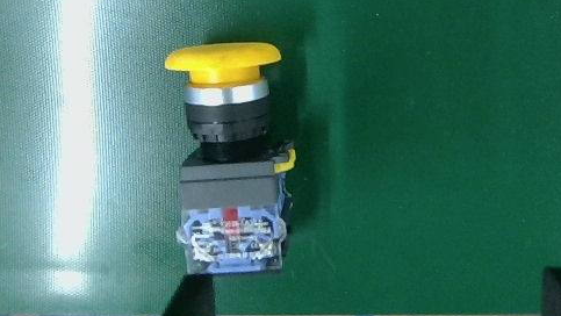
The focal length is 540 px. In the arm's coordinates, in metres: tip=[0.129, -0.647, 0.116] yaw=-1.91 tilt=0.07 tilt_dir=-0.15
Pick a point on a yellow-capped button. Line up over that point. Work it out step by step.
Yellow-capped button: at (230, 158)
Spot straight below the gripper: (367, 230)
Error right in the image ≈ -0.045 m
Error up in the image ≈ 0.034 m
Image right, in the arm's axes = (cos(yaw), sin(yaw)) = (cos(-1.91), sin(-1.91)) = (-0.333, -0.943)
Image up, in the arm's axes = (-sin(yaw), cos(yaw)) = (0.943, -0.333)
Move = error right · image right + error up · image up = -0.045 · (-0.333, -0.943) + 0.034 · (0.943, -0.333) = (0.047, 0.031) m
Target = tip + move = (0.129, -0.647) + (0.047, 0.031) = (0.176, -0.616) m
Length of the move = √(0.047² + 0.031²) = 0.056 m
Lined up before moving (within 0.02 m)? 0.056 ≥ 0.02, so no
